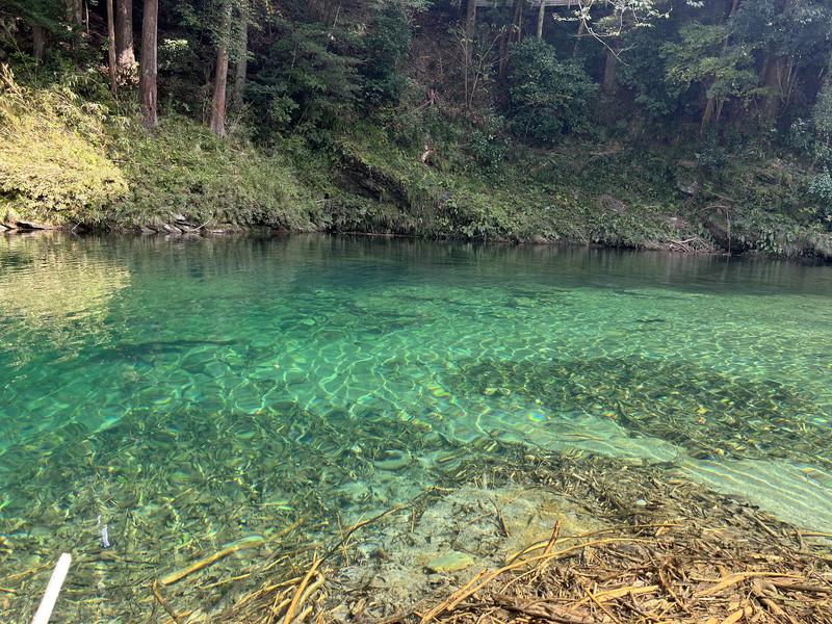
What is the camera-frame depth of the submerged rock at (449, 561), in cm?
239.6
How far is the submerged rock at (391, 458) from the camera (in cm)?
340.5
